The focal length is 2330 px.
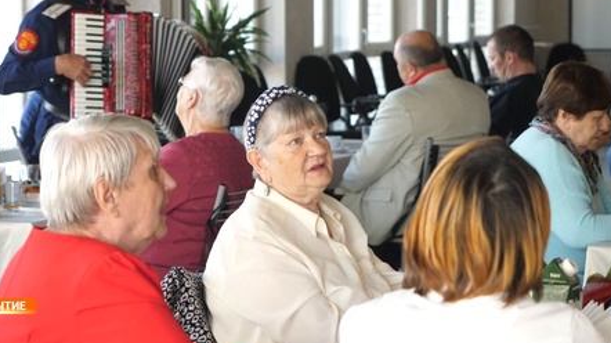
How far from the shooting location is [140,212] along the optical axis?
13.7 ft

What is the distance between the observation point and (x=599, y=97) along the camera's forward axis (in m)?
7.25

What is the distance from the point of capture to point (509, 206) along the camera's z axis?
3272mm

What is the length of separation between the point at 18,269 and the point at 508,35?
26.9ft

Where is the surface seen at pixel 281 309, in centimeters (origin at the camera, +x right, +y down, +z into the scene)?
(-5, 30, 501)

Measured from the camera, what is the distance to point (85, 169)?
411cm

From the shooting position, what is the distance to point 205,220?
7.00 metres

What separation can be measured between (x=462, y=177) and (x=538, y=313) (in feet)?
0.74

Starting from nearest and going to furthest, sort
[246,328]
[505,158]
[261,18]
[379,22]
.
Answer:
1. [505,158]
2. [246,328]
3. [261,18]
4. [379,22]

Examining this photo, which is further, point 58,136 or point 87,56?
point 87,56

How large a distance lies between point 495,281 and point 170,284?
174 cm

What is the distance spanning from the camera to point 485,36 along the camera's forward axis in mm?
25770

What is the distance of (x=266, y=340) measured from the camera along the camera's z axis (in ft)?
16.7

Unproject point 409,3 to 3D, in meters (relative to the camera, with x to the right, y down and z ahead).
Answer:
(0.97, -1.57, 21.72)

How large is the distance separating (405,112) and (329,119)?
24.1ft

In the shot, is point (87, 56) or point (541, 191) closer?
point (541, 191)

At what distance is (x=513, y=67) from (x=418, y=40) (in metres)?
2.15

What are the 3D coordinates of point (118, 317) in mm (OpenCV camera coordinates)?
(-310, 242, 3854)

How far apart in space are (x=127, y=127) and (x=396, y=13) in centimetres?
1734

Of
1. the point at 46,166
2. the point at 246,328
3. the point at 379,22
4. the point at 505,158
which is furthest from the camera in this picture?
the point at 379,22

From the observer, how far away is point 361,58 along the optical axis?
18.6 meters

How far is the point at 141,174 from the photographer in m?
4.19
